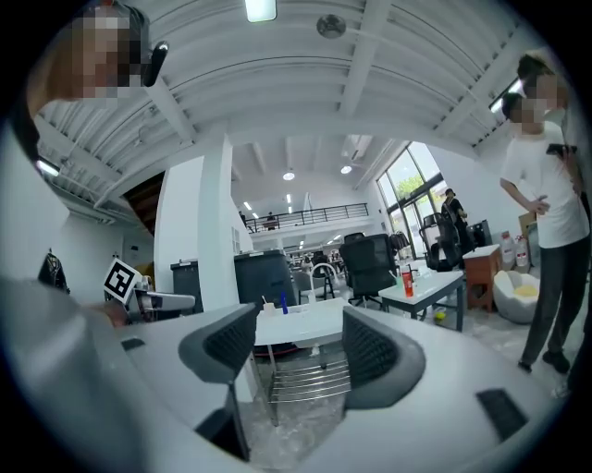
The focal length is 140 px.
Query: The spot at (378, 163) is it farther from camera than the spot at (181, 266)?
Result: yes
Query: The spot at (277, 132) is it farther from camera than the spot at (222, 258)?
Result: yes
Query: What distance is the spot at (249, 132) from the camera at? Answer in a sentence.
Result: In camera coordinates, the spot at (249, 132) has a depth of 132 cm.
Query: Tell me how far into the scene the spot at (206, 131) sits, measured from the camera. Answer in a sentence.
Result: The distance between the lens and the spot at (206, 131) is 125 cm.
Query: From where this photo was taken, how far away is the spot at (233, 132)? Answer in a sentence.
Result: The photo places the spot at (233, 132) at a depth of 127 cm.
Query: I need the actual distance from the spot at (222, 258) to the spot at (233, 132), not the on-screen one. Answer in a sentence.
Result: The real-world distance between the spot at (222, 258) and the spot at (233, 132) is approximately 139 cm.
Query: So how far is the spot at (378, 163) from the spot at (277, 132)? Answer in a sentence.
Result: As the crow flies, the spot at (378, 163) to the spot at (277, 132) is 605 cm.
